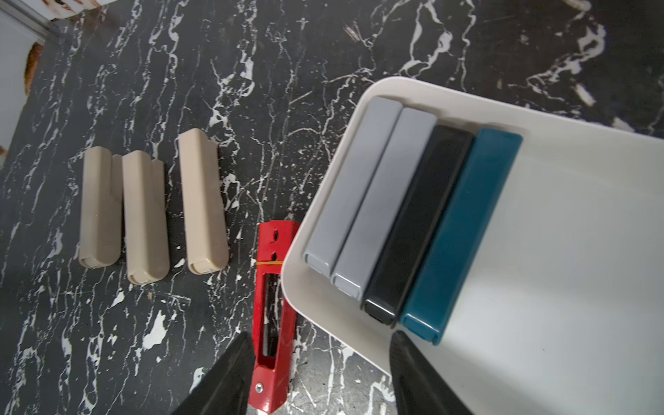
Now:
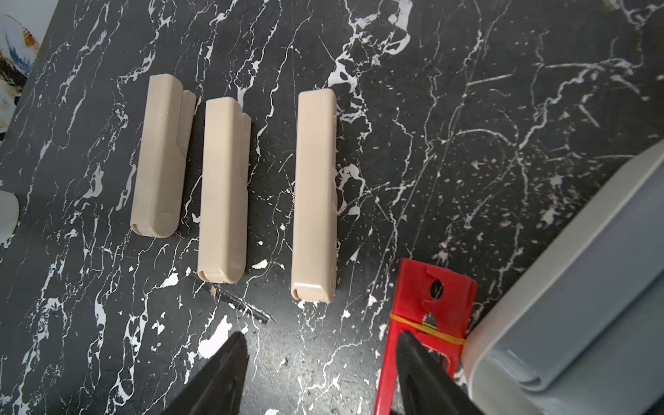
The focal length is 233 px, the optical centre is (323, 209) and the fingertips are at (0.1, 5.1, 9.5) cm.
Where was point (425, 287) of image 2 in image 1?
[270, 236]
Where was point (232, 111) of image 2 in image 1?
[141, 159]
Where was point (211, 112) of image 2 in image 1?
[126, 163]
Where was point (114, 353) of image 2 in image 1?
[79, 374]
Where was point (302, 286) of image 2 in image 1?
[196, 262]
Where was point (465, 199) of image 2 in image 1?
[298, 175]
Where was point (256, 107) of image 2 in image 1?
[166, 153]
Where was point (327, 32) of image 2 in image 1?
[205, 92]
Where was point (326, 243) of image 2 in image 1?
[206, 227]
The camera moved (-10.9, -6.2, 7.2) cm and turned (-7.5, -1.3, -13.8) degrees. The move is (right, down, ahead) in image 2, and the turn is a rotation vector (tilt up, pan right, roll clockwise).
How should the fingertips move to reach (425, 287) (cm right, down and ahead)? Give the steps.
Same point in image 1: (270, 236)
Lens distortion: small
With the camera's turn undone = (270, 236) rotated by (7.5, 1.3, 13.8) degrees = (274, 193)
Shift in x = 274 - 425 = -151 px
Pixels from centre = 274 - 323 = -49 px
Depth = (focal length × move right - pixels from centre × move ahead) / shift = (233 × (-10.9) - (-49) × 7.2) / (-151) = (-2539.7 - (-352.8)) / (-151) = -2186.9 / (-151) = 14.5 cm
Right of the camera ≈ 6.4 cm
Down from the camera ≈ 4.6 cm
From the fingertips = (right, down, depth) - fingertips = (6.4, 4.6, 14.5) - (0.1, 5.1, 9.5) = (6.3, -0.5, 5.0) cm
Between the fingers? no
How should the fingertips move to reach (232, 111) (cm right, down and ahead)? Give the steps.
Same point in image 1: (141, 159)
Lens distortion: small
With the camera's turn undone = (141, 159) rotated by (7.5, 1.3, 13.8) degrees = (162, 84)
Shift in x = 162 - 232 = -70 px
Pixels from centre = 162 - 323 = -161 px
Depth = (focal length × move right - pixels from centre × move ahead) / shift = (233 × (-10.9) - (-161) × 7.2) / (-70) = (-2539.7 - (-1159.2)) / (-70) = -1380.5 / (-70) = 19.7 cm
Right of the camera ≈ -7.7 cm
Down from the camera ≈ -7.7 cm
From the fingertips = (right, down, depth) - fingertips = (-7.7, -7.7, 19.7) - (0.1, 5.1, 9.5) = (-7.8, -12.8, 10.2) cm
Between the fingers? no
